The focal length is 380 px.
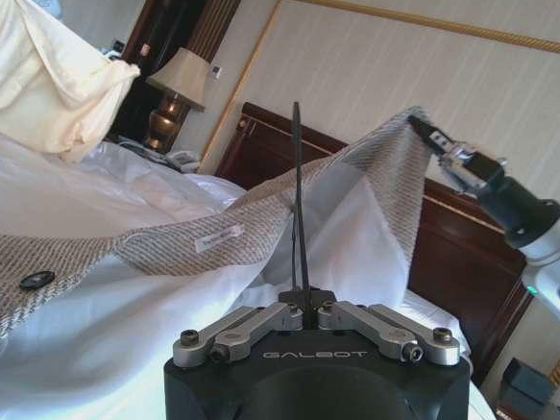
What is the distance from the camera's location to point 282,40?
2554 mm

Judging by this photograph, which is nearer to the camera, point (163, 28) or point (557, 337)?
point (557, 337)

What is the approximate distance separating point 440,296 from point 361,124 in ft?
3.35

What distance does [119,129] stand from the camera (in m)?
3.65

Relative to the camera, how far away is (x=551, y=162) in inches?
65.22

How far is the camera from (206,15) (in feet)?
9.75

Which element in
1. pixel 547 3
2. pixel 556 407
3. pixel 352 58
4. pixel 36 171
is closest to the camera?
pixel 36 171

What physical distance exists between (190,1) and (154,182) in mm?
2867

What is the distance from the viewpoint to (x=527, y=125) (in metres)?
1.73

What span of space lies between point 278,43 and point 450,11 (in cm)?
108.6

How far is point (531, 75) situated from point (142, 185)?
181.3 cm

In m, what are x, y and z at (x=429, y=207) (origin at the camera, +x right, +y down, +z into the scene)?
(0.730, -0.014, 1.832)

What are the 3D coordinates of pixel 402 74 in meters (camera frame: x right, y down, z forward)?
(0.681, -0.750, 2.081)

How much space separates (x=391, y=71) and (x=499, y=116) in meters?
0.63

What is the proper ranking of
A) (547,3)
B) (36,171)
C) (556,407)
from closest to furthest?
(36,171), (556,407), (547,3)

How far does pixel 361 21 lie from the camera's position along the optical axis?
226.6 cm

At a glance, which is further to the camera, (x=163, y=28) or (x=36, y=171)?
(x=163, y=28)

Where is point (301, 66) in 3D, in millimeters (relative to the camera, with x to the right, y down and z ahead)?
(138, -926, 2443)

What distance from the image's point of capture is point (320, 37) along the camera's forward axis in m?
2.40

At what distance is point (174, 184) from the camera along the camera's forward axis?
157.1 centimetres

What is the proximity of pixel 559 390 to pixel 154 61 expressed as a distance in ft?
12.50

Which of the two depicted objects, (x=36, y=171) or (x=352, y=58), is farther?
(x=352, y=58)

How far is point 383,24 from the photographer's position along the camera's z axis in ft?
7.18
